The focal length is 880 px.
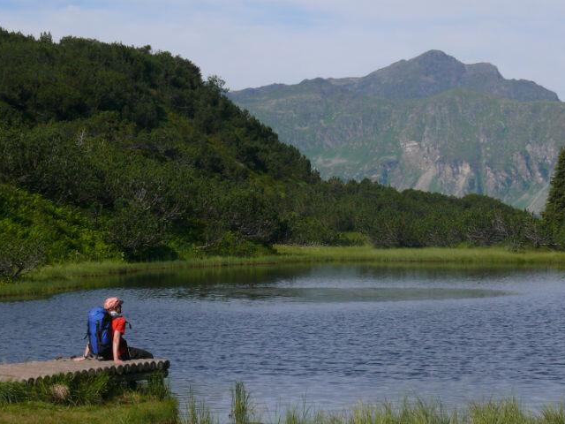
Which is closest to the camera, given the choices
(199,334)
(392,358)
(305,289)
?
(392,358)

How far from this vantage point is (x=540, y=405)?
2727 centimetres

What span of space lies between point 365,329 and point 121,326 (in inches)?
891

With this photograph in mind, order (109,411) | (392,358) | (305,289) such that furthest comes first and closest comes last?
(305,289) > (392,358) > (109,411)

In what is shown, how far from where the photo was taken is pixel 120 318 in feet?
89.8

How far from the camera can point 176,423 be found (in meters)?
23.8

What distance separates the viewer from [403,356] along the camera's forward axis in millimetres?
38163

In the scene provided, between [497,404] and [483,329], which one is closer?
[497,404]

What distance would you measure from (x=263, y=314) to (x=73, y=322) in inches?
485

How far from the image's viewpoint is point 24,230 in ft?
254

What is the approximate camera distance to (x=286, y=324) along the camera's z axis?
1943 inches

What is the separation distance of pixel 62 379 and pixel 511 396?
14592 millimetres

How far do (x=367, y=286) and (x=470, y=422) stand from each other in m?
55.4

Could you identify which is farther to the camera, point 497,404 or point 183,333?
point 183,333

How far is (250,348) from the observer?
132 feet

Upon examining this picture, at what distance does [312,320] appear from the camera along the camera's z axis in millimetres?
51765

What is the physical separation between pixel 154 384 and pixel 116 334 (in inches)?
76.2

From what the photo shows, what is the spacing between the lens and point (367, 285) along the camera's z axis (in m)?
78.5

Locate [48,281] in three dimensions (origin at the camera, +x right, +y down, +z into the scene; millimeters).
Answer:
(-17893, 5292, 67514)

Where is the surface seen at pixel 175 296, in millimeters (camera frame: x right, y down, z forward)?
(-7815, 6145, 64340)

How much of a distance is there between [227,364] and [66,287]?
3471 cm

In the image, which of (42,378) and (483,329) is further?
(483,329)

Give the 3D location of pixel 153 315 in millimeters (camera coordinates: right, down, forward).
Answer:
(-7663, 6148, 52338)
